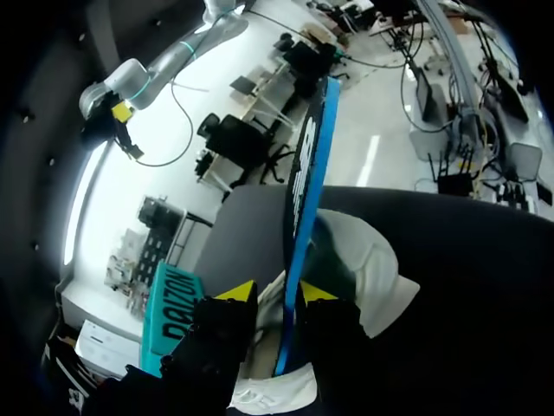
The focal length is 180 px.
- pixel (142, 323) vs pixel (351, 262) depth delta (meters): 2.13
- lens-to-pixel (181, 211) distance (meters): 2.38
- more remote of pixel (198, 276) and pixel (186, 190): pixel (186, 190)
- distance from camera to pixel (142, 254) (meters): 2.05
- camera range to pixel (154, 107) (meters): 2.06
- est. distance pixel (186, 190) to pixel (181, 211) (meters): 0.40
